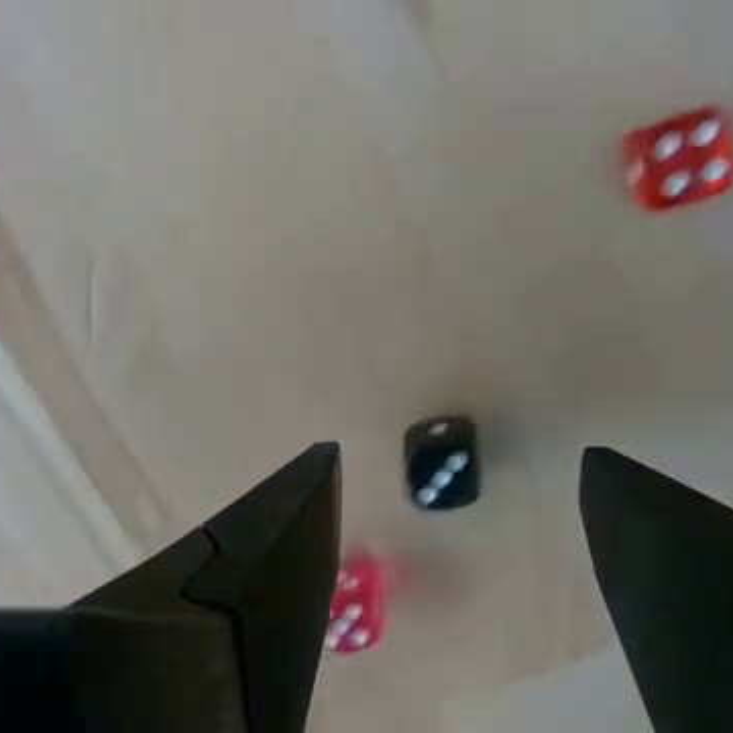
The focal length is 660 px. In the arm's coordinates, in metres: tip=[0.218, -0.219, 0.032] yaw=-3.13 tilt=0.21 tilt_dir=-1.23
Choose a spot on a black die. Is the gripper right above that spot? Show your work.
Black die: pixel (438, 463)
Spot straight below the gripper: (459, 469)
Error right in the picture ≈ -0.004 m
Error up in the picture ≈ 0.001 m
Picture right, in the arm's axes = (cos(yaw), sin(yaw)) = (cos(-3.13), sin(-3.13)) = (-1.000, -0.012)
Picture up, in the arm's axes = (-sin(yaw), cos(yaw)) = (0.012, -1.000)
Move = error right × picture right + error up × picture up = -0.004 × (-1.000, -0.012) + 0.001 × (0.012, -1.000) = (0.004, -0.001) m
Target = tip + move = (0.218, -0.219) + (0.004, -0.001) = (0.222, -0.220) m
Distance to move = √(0.004² + (-0.001)²) = 0.004 m
Lined up (within 0.02 m)? 0.004 < 0.02, so yes
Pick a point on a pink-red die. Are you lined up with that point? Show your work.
Pink-red die: pixel (353, 599)
Spot straight below the gripper: (459, 469)
Error right in the picture ≈ -0.022 m
Error up in the picture ≈ -0.031 m
Picture right, in the arm's axes = (cos(yaw), sin(yaw)) = (cos(-3.13), sin(-3.13)) = (-1.000, -0.012)
Picture up, in the arm's axes = (-sin(yaw), cos(yaw)) = (0.012, -1.000)
Move = error right × picture right + error up × picture up = -0.022 × (-1.000, -0.012) + (-0.031) × (0.012, -1.000) = (0.022, 0.031) m
Target = tip + move = (0.218, -0.219) + (0.022, 0.031) = (0.240, -0.188) m
Distance to move = √(0.022² + 0.031²) = 0.038 m
Lined up (within 0.02 m)? 0.038 ≥ 0.02, so no
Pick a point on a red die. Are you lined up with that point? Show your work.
Red die: pixel (679, 157)
Spot straight below the gripper: (459, 469)
Error right in the picture ≈ 0.035 m
Error up in the picture ≈ 0.054 m
Picture right, in the arm's axes = (cos(yaw), sin(yaw)) = (cos(-3.13), sin(-3.13)) = (-1.000, -0.012)
Picture up, in the arm's axes = (-sin(yaw), cos(yaw)) = (0.012, -1.000)
Move = error right × picture right + error up × picture up = 0.035 × (-1.000, -0.012) + 0.054 × (0.012, -1.000) = (-0.034, -0.054) m
Target = tip + move = (0.218, -0.219) + (-0.034, -0.054) = (0.184, -0.273) m
Distance to move = √((-0.034)² + (-0.054)²) = 0.064 m
Lined up (within 0.02 m)? 0.064 ≥ 0.02, so no
